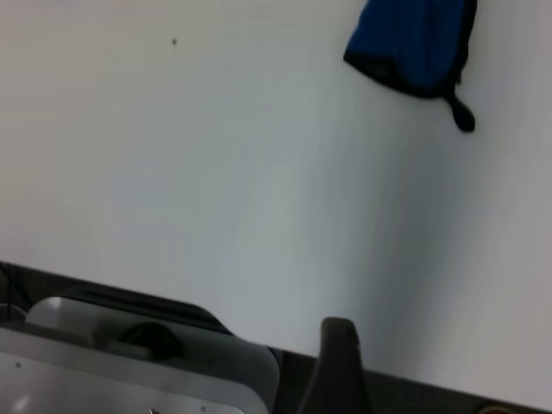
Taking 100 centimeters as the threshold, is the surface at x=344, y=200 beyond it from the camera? no
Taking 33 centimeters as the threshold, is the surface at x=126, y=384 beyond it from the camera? yes
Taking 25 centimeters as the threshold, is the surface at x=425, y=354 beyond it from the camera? yes
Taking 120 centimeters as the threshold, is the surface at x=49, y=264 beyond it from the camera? no
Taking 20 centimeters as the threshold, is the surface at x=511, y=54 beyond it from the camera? yes
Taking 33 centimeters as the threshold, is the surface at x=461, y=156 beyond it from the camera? yes
